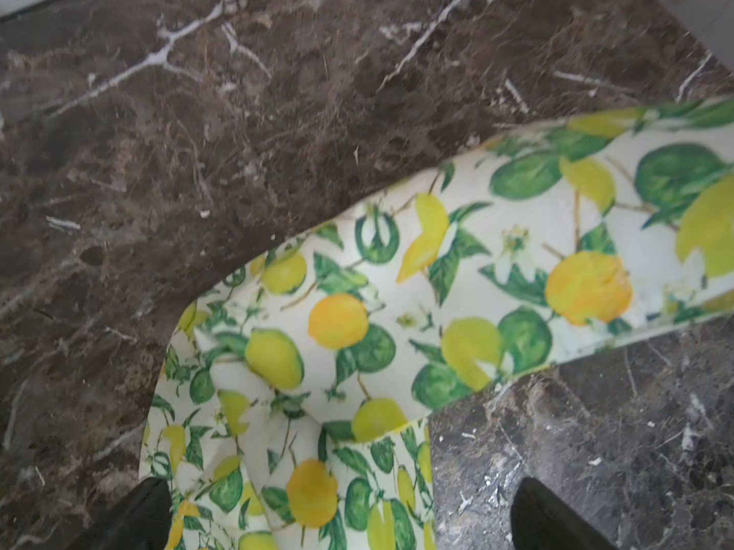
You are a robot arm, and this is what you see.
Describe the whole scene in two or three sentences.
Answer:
A piece of white material printed with lemons, oranges, green fruit and leaves lies folded on a dark brown marbled surface with pale veins. It runs in from the right and bends down toward the bottom of the view. Two dark, blurry gripper tips show at the bottom edge.
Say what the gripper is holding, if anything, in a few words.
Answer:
Nothing; it looks empty.
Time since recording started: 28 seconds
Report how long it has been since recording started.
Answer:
It has been 28 seconds since recording started.
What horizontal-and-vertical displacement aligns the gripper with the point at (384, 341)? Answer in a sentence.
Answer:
To point right at the point at (384, 341), I need to shift 0.7 inches right and 0.6 inches up.
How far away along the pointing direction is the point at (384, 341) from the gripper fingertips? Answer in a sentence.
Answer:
In the pointing direction, the distance still to close between the jaws and the point at (384, 341) is 2.0 inches.
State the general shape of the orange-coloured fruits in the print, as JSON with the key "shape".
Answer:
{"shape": "round"}
